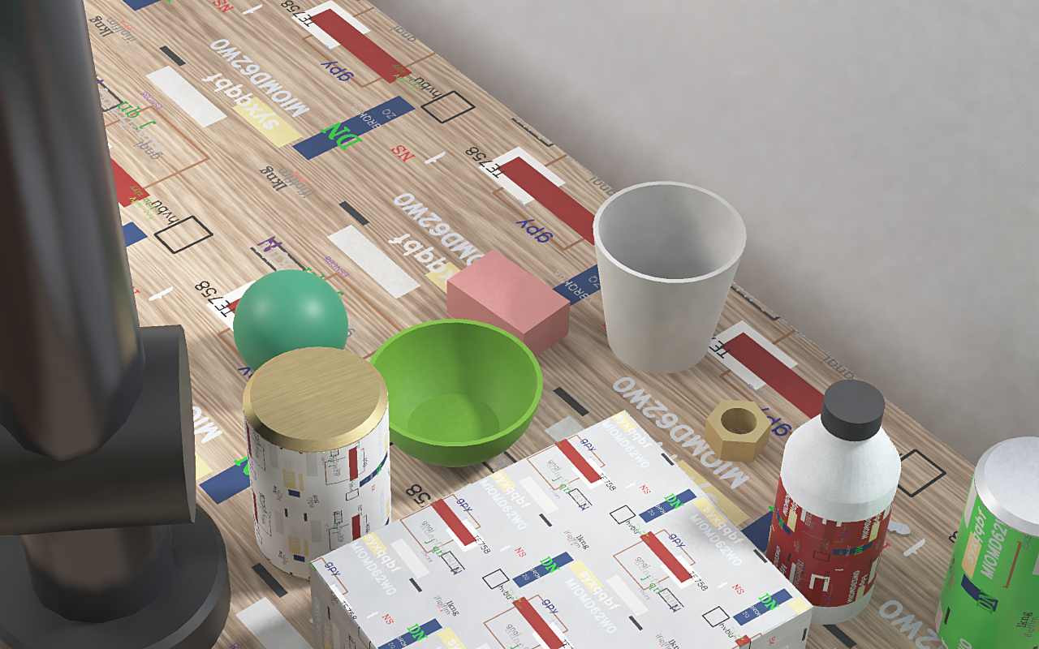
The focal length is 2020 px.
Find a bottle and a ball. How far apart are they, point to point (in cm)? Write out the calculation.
Bottle: at (835, 502), depth ≈ 99.9 cm
Ball: at (288, 316), depth ≈ 113.7 cm
Offset in the image plane ≈ 30.2 cm
Depth offset = 113.7 − 99.9 = 13.8 cm
Straight-line distance = √(offset in the image plane² + depth offset²) = √(30.2² + 13.8²) = 33.2 cm
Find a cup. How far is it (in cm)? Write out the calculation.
Position in the image: (666, 249)
Edge pixels: (662, 181), (687, 368)
Span in the image = √((687 − 662)² + (368 − 181)²) = 189 px
Actual span ≈ 11.2 cm
Depth = focal length × actual span / span in the image = 2020 × 11.2 / 189 = 119.7 cm
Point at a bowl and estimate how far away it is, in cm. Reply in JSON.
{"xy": [458, 390], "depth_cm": 117.4}
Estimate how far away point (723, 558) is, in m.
1.017
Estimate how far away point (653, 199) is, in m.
1.194
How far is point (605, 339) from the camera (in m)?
1.217
